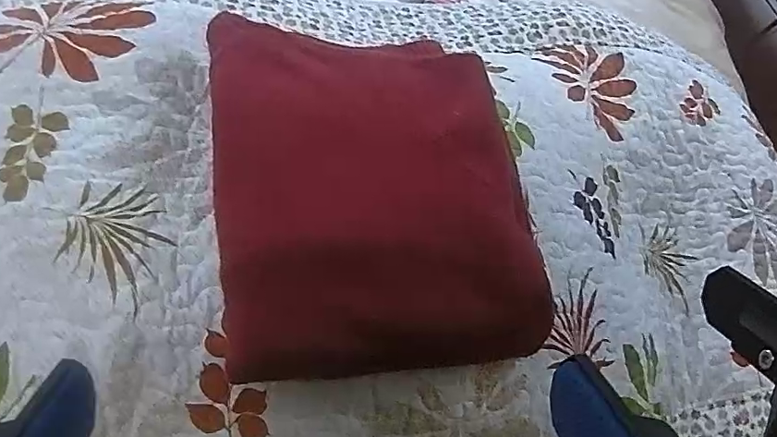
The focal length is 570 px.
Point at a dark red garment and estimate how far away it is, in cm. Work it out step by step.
Location: (370, 208)
Opposite edges: (212, 202), (519, 174)
Span in the image = √((519 - 212)² + (202 - 174)²) = 308 px
Real span ≈ 27.7 cm
Depth = focal length × real span / span in the image = 570 × 27.7 / 308 = 51.3 cm
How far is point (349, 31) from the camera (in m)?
0.714
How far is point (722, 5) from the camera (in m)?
1.154
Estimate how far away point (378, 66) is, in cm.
55.6
